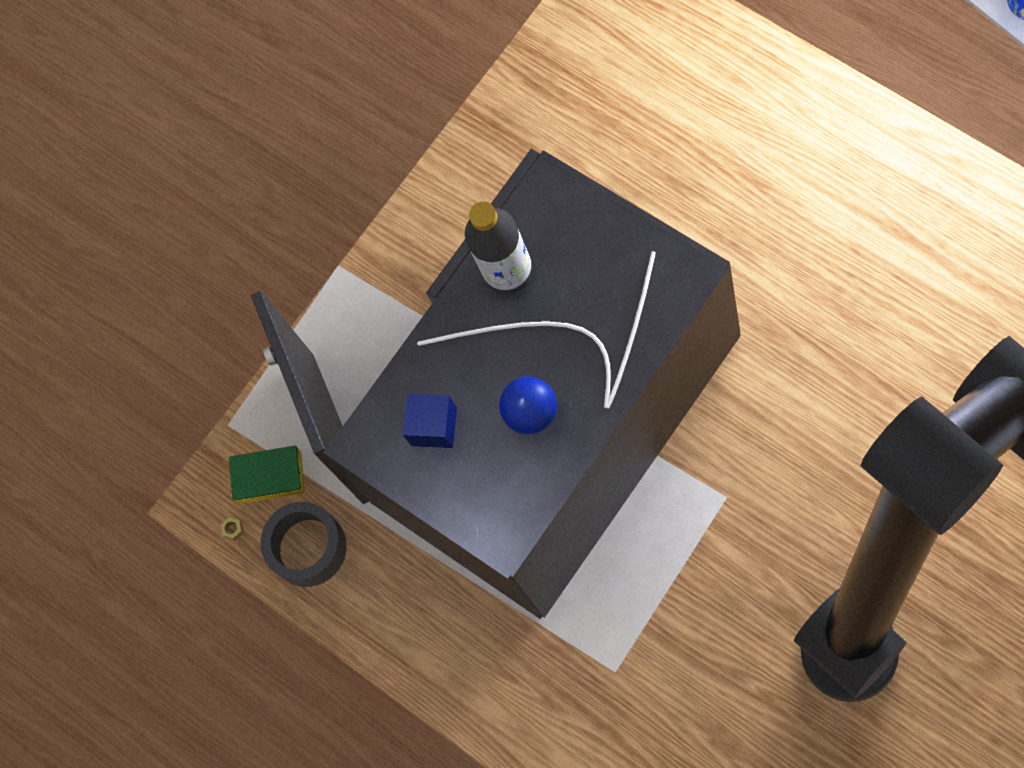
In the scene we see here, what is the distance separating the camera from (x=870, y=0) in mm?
3370

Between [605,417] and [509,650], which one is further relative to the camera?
[509,650]

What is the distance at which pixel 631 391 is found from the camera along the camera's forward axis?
2.314 metres

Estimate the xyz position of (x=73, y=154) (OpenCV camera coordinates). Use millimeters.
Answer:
(-777, -407, 3524)

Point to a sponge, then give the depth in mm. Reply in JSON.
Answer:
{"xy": [266, 474], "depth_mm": 2605}

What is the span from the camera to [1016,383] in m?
2.004

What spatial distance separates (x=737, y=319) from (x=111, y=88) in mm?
1505

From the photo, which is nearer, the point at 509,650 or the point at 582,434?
the point at 582,434

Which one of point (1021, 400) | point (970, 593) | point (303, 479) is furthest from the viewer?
point (303, 479)

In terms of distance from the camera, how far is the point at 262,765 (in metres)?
3.150

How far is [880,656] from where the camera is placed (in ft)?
7.564

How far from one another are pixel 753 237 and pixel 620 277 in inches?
13.18

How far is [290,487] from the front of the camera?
259.4cm

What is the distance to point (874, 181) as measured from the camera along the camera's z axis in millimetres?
2621

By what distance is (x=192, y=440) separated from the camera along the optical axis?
3.330 meters

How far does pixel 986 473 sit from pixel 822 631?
54.5 cm

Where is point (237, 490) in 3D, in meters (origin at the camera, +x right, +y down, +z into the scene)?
(-0.360, 0.140, 2.605)

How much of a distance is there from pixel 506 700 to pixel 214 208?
1.288m
